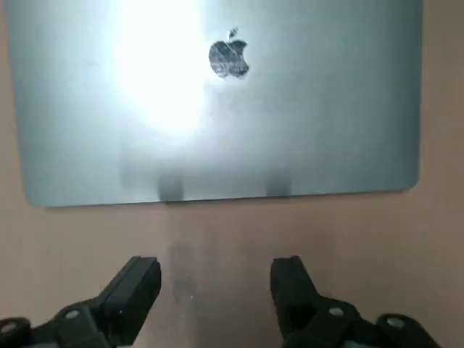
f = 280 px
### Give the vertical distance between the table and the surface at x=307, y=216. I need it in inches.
Approximately 0.0 in.

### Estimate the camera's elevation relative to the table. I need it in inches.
Approximately 8.7 in.

